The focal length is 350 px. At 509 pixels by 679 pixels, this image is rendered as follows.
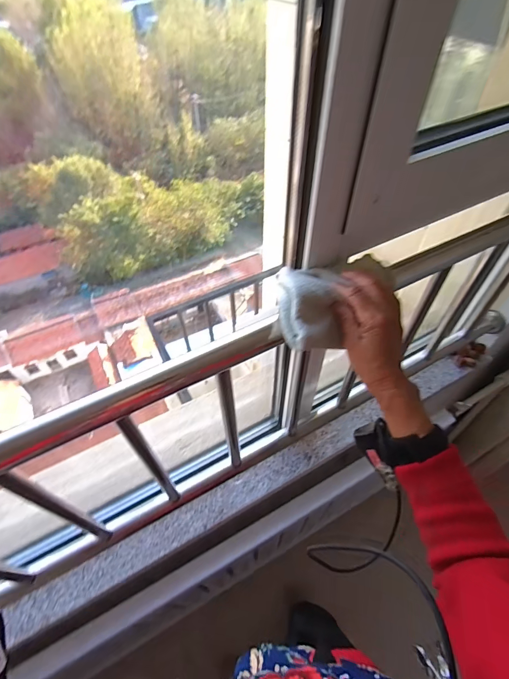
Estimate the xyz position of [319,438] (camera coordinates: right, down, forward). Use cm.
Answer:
(15.6, 24.5, 83.7)

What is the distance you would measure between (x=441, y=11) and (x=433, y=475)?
0.430m

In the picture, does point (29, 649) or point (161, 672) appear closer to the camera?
point (29, 649)

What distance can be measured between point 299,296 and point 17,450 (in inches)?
12.99

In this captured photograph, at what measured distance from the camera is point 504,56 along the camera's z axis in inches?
27.09

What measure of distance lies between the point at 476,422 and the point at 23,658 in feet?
4.436

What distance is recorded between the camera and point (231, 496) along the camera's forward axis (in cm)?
74.9

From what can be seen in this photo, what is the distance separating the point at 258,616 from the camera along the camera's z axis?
55.11 inches

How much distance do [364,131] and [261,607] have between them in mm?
1693

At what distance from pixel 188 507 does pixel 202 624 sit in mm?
1255

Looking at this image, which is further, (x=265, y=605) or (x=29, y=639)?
(x=265, y=605)

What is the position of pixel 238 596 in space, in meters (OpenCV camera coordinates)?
(-0.075, 1.159, 1.515)

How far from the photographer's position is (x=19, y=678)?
60.2cm

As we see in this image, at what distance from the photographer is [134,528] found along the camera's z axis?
0.616m

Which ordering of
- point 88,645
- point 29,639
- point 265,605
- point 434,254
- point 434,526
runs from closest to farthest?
point 434,526, point 434,254, point 29,639, point 88,645, point 265,605

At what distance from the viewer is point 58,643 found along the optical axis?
0.638 metres

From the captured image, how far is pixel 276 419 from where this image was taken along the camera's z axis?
84.0 centimetres

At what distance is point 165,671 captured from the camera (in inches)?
58.44

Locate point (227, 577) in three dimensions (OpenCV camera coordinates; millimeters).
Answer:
(-87, 762, 1076)

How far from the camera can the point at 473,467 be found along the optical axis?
49.39 inches

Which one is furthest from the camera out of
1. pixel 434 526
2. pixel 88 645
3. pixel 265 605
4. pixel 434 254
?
pixel 265 605

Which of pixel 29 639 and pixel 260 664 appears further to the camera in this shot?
pixel 29 639

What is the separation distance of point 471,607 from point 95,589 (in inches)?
25.83
